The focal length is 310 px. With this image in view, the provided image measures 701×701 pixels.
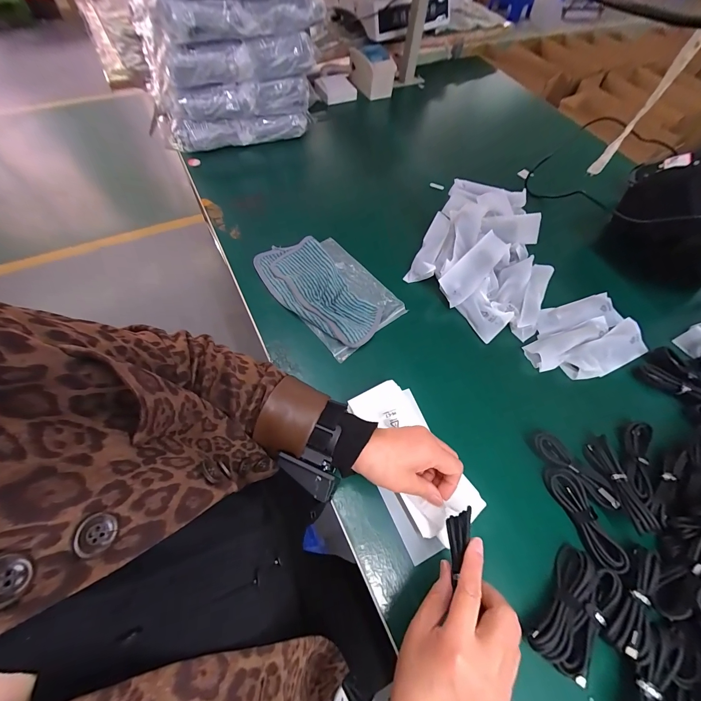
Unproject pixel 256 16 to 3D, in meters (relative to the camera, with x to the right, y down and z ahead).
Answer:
(-0.157, -0.559, 0.526)

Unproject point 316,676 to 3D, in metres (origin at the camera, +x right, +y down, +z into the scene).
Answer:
(-0.037, 0.353, 0.340)

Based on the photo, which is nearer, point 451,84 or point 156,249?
point 451,84

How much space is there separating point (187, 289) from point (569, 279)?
1.721m

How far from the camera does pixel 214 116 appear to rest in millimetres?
625

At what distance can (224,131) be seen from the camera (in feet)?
2.159

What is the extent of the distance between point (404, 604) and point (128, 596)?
27.9cm

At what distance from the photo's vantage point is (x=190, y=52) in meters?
0.535

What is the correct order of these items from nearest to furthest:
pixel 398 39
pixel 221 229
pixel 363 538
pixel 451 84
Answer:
pixel 363 538
pixel 221 229
pixel 398 39
pixel 451 84

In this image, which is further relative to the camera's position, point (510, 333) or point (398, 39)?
point (398, 39)

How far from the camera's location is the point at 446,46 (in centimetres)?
95.3

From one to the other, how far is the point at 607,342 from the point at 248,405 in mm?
532

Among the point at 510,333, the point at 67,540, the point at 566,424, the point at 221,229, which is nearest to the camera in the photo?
the point at 67,540

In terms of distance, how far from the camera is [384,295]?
52.1 cm

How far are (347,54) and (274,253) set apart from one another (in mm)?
681

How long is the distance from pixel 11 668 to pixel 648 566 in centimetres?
51.8

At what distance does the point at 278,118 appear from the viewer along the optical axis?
0.670 m

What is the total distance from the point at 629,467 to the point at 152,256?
1932 mm

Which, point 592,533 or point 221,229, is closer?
point 592,533

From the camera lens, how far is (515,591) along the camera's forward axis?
365 millimetres

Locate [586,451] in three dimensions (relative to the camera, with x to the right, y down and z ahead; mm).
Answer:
(314, 135, 419)

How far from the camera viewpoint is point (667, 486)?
39.2 centimetres

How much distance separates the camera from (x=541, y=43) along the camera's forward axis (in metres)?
1.963
